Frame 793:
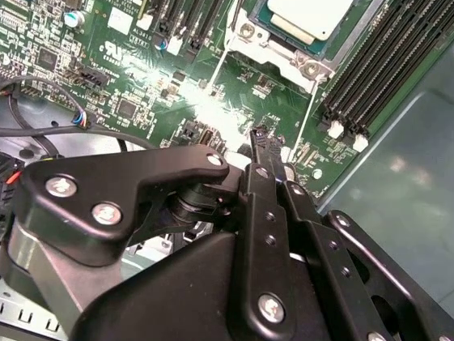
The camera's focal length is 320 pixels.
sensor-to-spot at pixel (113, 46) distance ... 20.5 centimetres
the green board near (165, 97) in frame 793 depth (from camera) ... 22.0 centimetres
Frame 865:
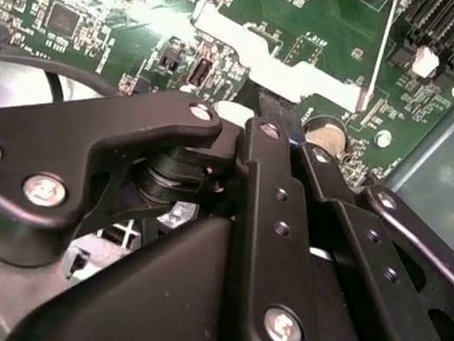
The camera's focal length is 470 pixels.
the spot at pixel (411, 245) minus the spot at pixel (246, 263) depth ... 3.9 centimetres
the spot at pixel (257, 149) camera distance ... 11.4 centimetres
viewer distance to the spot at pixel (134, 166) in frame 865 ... 11.4 centimetres
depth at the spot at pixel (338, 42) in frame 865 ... 18.5 centimetres
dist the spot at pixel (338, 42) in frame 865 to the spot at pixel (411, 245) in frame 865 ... 10.0 centimetres
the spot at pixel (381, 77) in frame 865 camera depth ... 19.3 centimetres
